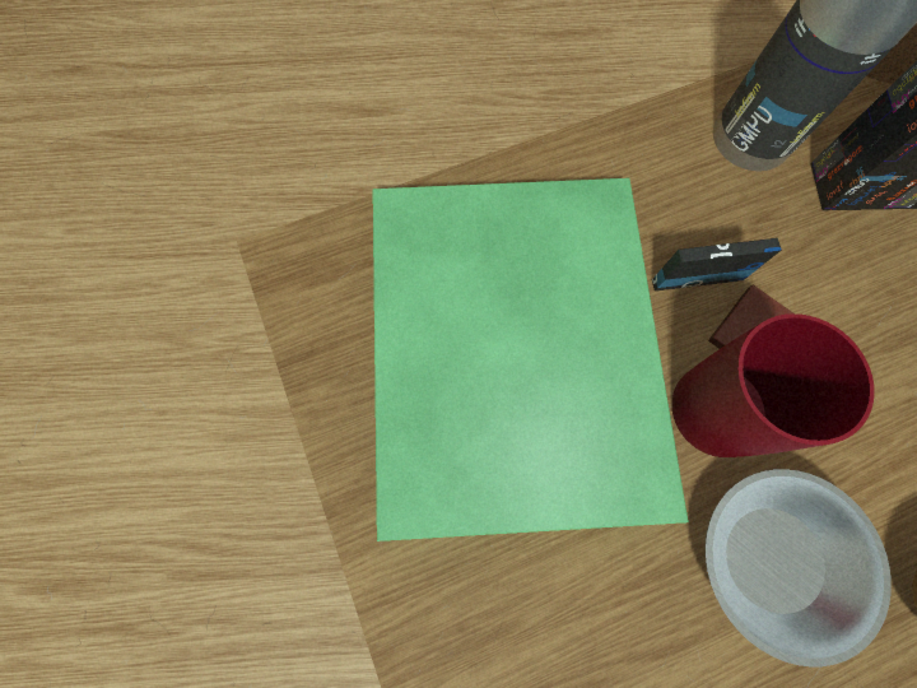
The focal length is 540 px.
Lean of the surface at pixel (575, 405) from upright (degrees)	90
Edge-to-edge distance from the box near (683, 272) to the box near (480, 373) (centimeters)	1.1
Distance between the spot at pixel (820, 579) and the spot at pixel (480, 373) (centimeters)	23.9
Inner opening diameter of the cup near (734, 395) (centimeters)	6.3
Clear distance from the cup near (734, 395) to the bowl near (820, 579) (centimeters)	1.0
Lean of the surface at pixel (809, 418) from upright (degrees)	1
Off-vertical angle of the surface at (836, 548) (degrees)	47
